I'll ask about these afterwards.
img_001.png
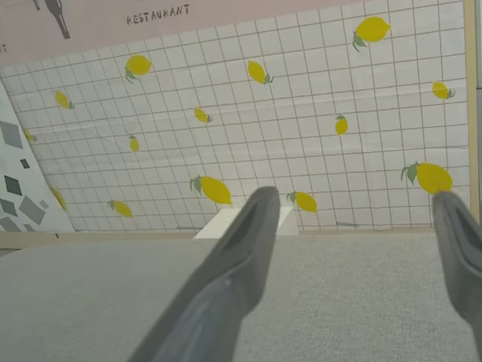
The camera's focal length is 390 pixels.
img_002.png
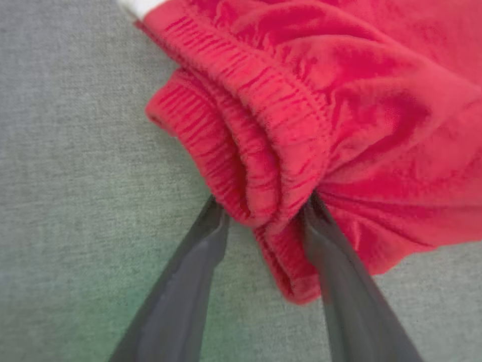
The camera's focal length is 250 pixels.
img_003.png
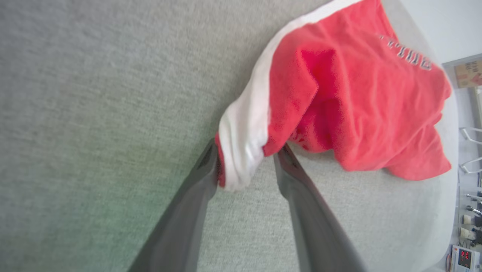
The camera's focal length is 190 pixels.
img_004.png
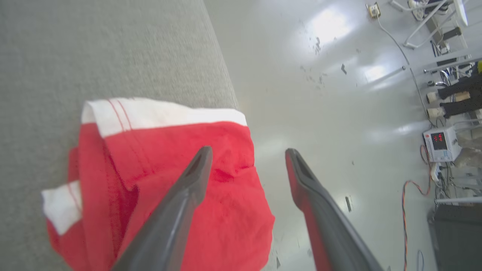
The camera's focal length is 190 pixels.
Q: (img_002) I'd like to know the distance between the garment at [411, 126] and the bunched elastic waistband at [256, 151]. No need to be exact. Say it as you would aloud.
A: seven centimetres
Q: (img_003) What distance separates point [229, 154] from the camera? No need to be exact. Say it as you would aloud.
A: nine centimetres
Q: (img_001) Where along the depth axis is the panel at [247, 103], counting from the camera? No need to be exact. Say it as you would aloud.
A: ninety-five centimetres
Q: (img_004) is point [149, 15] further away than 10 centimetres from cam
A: yep
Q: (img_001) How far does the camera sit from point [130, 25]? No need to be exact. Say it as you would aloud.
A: one hundred centimetres
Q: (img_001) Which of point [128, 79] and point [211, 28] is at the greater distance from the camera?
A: point [128, 79]
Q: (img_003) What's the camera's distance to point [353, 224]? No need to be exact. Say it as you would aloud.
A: eighteen centimetres
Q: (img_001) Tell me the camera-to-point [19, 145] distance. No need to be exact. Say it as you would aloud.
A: one hundred thirty-five centimetres
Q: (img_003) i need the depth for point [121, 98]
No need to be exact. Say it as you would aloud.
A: nine centimetres
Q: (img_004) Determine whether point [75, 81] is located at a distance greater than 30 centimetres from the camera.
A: nope
